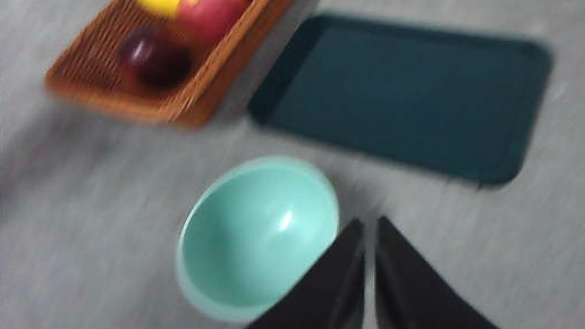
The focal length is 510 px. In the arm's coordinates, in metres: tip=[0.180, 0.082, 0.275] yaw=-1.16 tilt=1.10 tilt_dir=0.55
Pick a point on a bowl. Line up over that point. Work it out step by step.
Bowl: at (263, 221)
Where the gripper would land: below the image
Gap right in the image ≈ -0.154 m
Gap up in the image ≈ 0.149 m
Image right, in the arm's axes = (cos(yaw), sin(yaw)) = (cos(-1.16), sin(-1.16)) = (0.399, -0.917)
Image up, in the arm's axes = (-sin(yaw), cos(yaw)) = (0.917, 0.399)
Move = gap right · image right + gap up · image up = -0.154 · (0.399, -0.917) + 0.149 · (0.917, 0.399) = (0.075, 0.201) m
Goal = tip + move = (0.180, 0.082) + (0.075, 0.201) = (0.255, 0.283) m
Distance to move = √(0.075² + 0.201²) = 0.215 m
Lined up before moving (within 0.02 m)? 0.215 ≥ 0.02, so no
